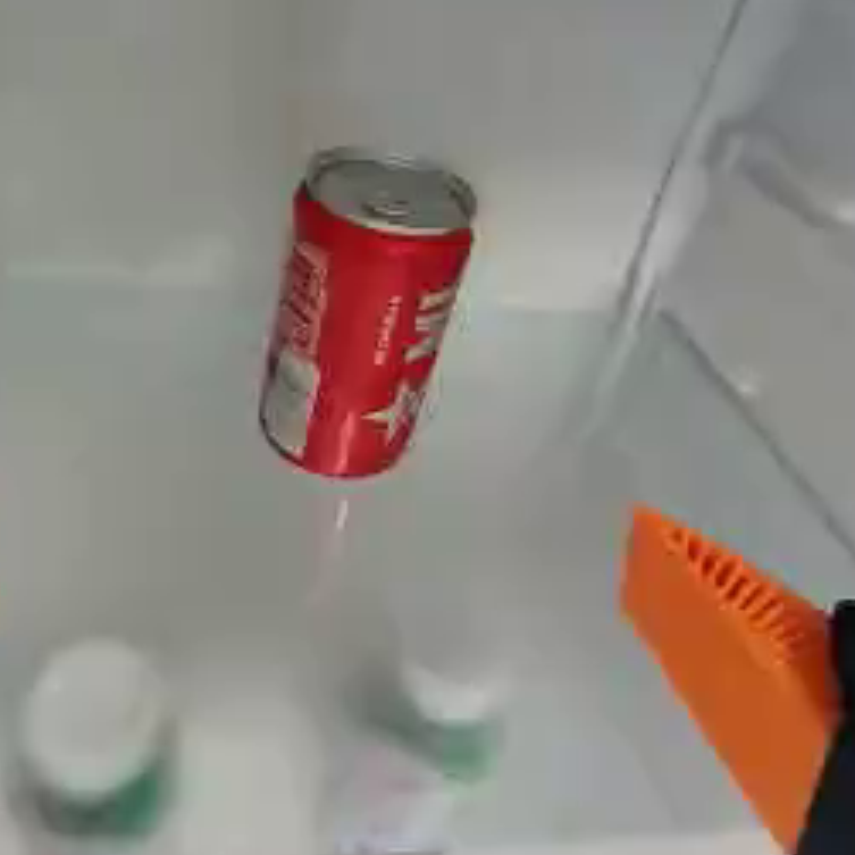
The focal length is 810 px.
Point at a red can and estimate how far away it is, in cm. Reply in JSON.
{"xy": [366, 321], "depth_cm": 25.4}
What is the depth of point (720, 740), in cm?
14.4
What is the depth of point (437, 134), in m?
0.371
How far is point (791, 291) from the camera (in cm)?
33.8
